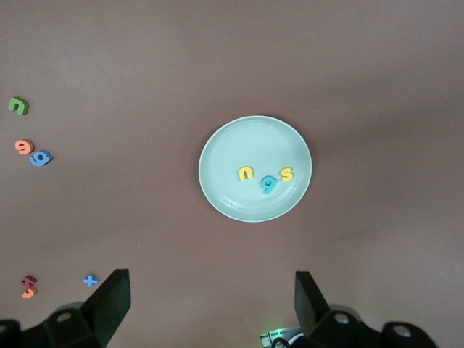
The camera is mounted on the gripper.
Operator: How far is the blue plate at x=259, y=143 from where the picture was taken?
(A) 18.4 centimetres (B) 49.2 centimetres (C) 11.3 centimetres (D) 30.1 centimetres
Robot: B
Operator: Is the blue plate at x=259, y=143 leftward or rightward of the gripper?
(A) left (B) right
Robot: B
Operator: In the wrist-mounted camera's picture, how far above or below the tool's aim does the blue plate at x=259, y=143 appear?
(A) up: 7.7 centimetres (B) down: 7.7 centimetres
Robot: A
